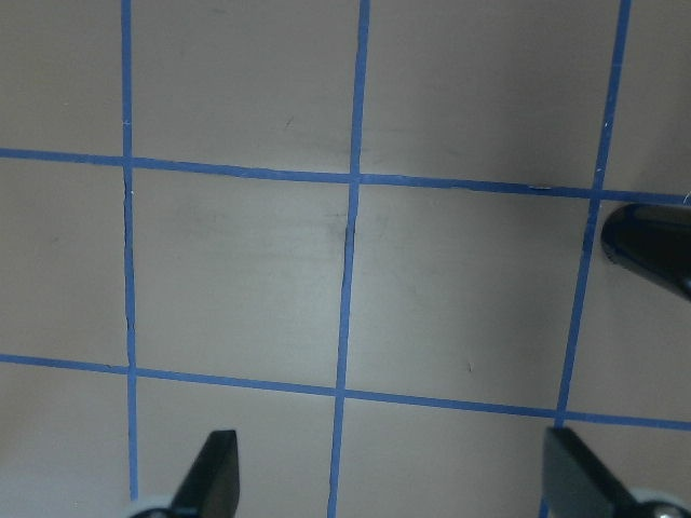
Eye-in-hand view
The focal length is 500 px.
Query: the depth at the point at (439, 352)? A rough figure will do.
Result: 54 centimeters.
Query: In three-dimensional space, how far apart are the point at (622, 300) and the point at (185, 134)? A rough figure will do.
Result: 48 centimeters.
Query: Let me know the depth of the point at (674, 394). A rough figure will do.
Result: 53 centimeters.
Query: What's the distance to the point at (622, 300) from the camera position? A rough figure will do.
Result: 51 centimeters.
